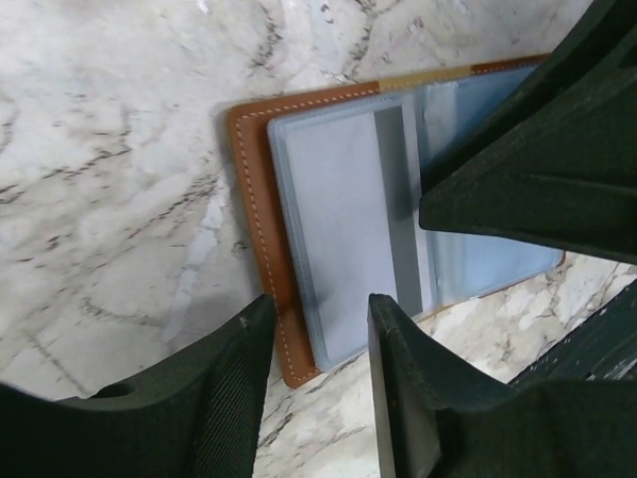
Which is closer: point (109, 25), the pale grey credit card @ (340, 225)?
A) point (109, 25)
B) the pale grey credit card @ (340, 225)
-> A) point (109, 25)
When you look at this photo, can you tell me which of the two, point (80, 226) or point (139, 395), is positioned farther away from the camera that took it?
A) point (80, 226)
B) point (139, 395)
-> A) point (80, 226)
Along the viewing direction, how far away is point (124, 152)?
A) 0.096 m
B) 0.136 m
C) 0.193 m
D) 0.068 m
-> B) 0.136 m
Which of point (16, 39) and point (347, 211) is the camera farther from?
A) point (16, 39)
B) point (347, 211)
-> B) point (347, 211)
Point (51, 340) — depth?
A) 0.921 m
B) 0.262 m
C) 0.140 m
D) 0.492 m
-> C) 0.140 m
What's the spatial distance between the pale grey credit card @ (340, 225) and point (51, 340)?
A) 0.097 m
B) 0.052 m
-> A) 0.097 m
